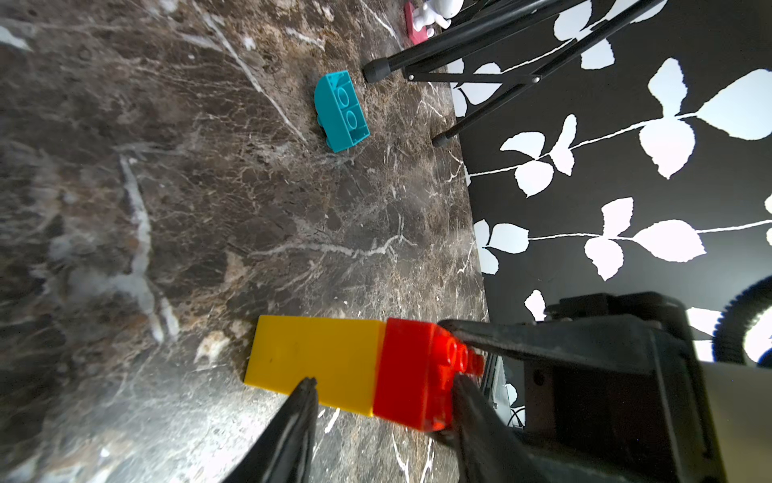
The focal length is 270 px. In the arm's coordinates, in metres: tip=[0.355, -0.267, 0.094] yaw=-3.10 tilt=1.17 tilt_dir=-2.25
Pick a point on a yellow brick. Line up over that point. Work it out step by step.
Yellow brick: pixel (317, 359)
Spot straight below the gripper: (379, 387)
Gap right in the image ≈ -0.001 m
Gap up in the image ≈ 0.007 m
Image right, in the arm's axes = (cos(yaw), sin(yaw)) = (cos(-3.10), sin(-3.10)) = (-0.999, -0.042)
Image up, in the arm's axes = (-sin(yaw), cos(yaw)) = (0.042, -0.999)
Move = gap right × image right + gap up × image up = -0.001 × (-0.999, -0.042) + 0.007 × (0.042, -0.999) = (0.001, -0.007) m
Target = tip + move = (0.355, -0.267) + (0.001, -0.007) = (0.356, -0.274) m
Distance to move = √(0.001² + (-0.007)²) = 0.007 m
Lined up before moving (within 0.02 m)? 0.007 < 0.02, so yes
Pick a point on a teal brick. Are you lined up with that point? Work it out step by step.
Teal brick: pixel (341, 111)
Spot straight below the gripper: (379, 387)
Gap right in the image ≈ 0.043 m, ignoring height (the point only appears left of the landing spot because of the viewpoint)
Gap up in the image ≈ 0.168 m
Image right, in the arm's axes = (cos(yaw), sin(yaw)) = (cos(-3.10), sin(-3.10)) = (-0.999, -0.042)
Image up, in the arm's axes = (-sin(yaw), cos(yaw)) = (0.042, -0.999)
Move = gap right × image right + gap up × image up = 0.043 × (-0.999, -0.042) + 0.168 × (0.042, -0.999) = (-0.036, -0.170) m
Target = tip + move = (0.355, -0.267) + (-0.036, -0.170) = (0.319, -0.437) m
Distance to move = √((-0.036)² + (-0.170)²) = 0.174 m
Lined up (within 0.02 m)? 0.174 ≥ 0.02, so no
